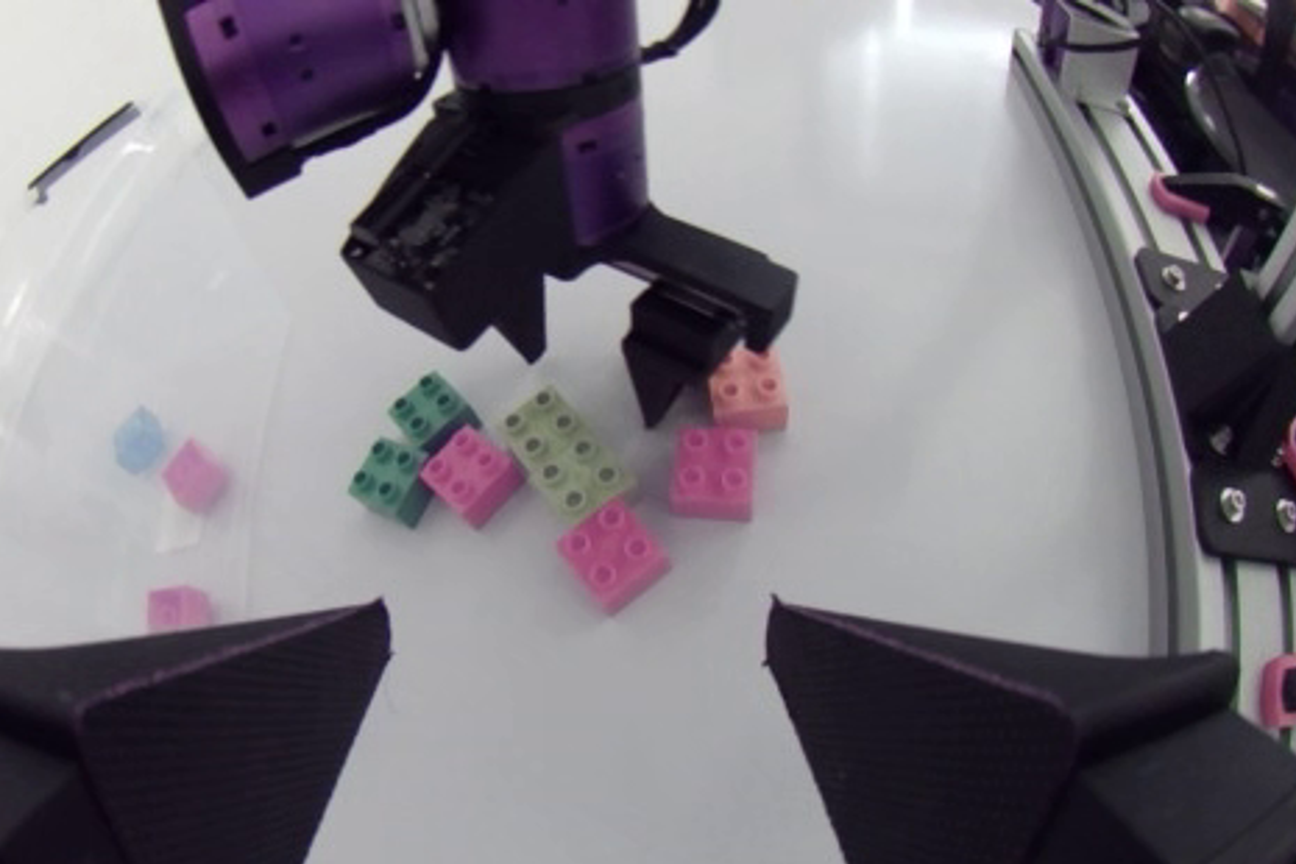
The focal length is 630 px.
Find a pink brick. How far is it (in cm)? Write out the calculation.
Location: (469, 475)
Opposite edges: (444, 449), (504, 504)
Size in pixels = sqrt((504 - 444)**2 + (504 - 449)**2) = 81 px
Actual size ~ 3.5 cm
Distance = focal length * actual size / size in pixels = 630 * 3.5 / 81 = 27.2 cm
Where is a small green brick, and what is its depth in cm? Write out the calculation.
Location: (388, 486)
Opposite edges: (379, 513), (411, 448)
Size in pixels = sqrt((411 - 379)**2 + (513 - 448)**2) = 72 px
Actual size ~ 3.2 cm
Distance = focal length * actual size / size in pixels = 630 * 3.2 / 72 = 28.0 cm
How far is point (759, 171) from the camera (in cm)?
34.1
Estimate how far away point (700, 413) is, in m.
0.273
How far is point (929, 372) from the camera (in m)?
0.254
